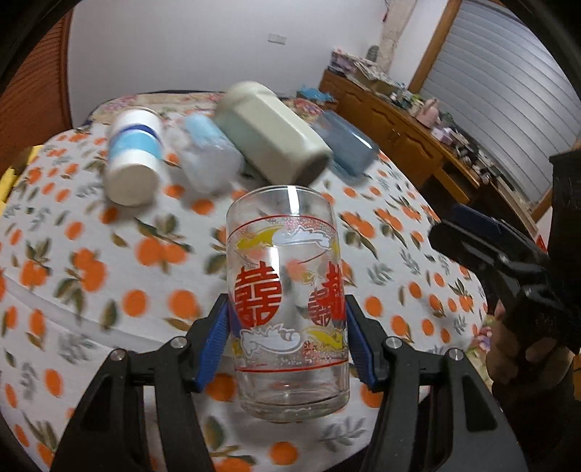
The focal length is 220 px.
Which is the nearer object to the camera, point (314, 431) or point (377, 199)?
point (314, 431)

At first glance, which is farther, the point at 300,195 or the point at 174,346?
the point at 300,195

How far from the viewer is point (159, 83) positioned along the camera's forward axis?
4.373ft

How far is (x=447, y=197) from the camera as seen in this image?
109.1cm

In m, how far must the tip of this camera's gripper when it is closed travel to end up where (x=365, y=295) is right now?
0.094

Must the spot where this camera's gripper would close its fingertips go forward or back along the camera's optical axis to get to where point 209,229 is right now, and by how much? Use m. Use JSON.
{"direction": "forward", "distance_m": 0.053}

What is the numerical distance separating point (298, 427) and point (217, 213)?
0.611 ft

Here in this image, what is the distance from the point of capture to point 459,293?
0.241m

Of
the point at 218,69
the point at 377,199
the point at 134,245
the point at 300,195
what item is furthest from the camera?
the point at 218,69

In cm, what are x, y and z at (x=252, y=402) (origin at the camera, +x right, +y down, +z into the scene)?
(-1.5, 6.7, 7.5)

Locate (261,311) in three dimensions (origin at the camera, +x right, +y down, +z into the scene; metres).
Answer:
(-0.011, 0.028, 0.086)

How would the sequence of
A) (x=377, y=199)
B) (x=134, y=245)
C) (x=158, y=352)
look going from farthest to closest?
(x=377, y=199)
(x=134, y=245)
(x=158, y=352)

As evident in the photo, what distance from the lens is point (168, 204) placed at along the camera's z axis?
7.24 inches

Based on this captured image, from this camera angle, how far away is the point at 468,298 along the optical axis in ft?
0.796

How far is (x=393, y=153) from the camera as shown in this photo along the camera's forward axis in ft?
4.504

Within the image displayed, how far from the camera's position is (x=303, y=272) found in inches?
3.59

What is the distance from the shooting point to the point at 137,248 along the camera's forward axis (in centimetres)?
14.9

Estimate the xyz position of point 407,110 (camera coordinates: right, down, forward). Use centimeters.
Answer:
(100.1, -110.3, 144.9)

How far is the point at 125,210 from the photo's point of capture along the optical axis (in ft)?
0.538

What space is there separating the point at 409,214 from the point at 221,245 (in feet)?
0.921

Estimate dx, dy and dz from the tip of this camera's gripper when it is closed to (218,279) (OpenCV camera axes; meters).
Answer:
(-0.053, -0.007, 0.028)

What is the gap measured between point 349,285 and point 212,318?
0.135 metres

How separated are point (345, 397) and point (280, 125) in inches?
8.63

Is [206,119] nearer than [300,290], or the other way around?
[300,290]

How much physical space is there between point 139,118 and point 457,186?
4.631 feet

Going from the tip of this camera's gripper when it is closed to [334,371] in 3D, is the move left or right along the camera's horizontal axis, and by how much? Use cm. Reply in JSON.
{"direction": "right", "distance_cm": 1.9}

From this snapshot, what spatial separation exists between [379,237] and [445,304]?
124 mm
